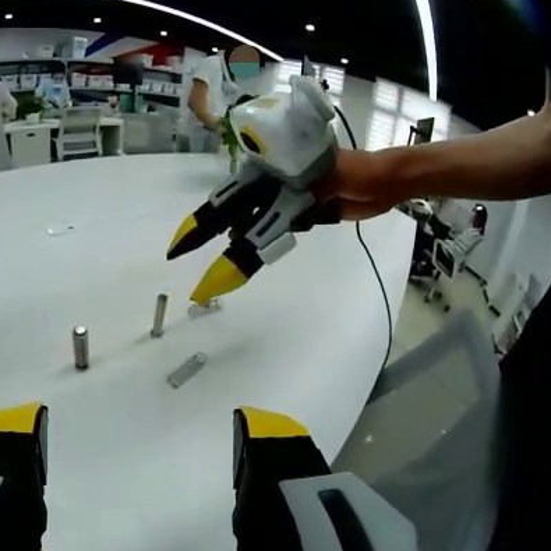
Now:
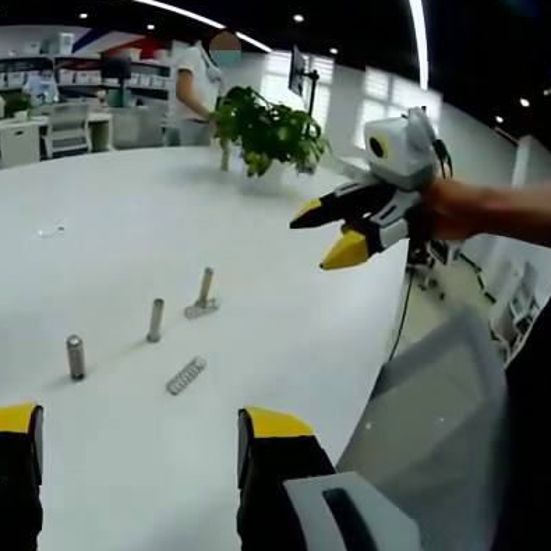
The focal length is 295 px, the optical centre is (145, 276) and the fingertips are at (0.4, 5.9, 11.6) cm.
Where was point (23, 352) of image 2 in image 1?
[29, 342]
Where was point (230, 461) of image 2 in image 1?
[227, 459]
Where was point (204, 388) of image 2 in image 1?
[205, 384]
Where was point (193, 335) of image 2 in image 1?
[196, 332]
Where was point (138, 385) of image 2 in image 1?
[141, 379]
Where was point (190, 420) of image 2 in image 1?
[191, 416]
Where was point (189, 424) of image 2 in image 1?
[190, 420]
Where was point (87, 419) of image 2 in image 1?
[91, 411]
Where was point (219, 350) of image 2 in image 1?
[221, 348]
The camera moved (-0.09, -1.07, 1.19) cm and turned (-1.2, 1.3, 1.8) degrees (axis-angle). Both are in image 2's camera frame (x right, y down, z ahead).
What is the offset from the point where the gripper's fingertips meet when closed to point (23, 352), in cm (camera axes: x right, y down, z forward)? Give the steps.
In image 1: (29, 342)
Lens distortion: too large to triangulate
Depth by eye: about 31.2 cm
Right of the camera: about -14.2 cm
Down from the camera: about 8.8 cm
From the fingertips = (right, down, depth) - fingertips = (-14.2, 8.8, 31.2) - (0.4, 5.9, 11.6) = (-14.6, 2.9, 19.6) cm
Between the fingers? no
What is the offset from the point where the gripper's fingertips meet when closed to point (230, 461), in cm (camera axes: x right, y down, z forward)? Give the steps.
In image 1: (227, 459)
Lens distortion: too large to triangulate
Depth by eye: about 22.3 cm
Right of the camera: about 7.8 cm
Down from the camera: about 16.9 cm
From the fingertips = (right, down, depth) - fingertips = (7.8, 16.9, 22.3) - (0.4, 5.9, 11.6) = (7.4, 11.0, 10.7) cm
Between the fingers? no
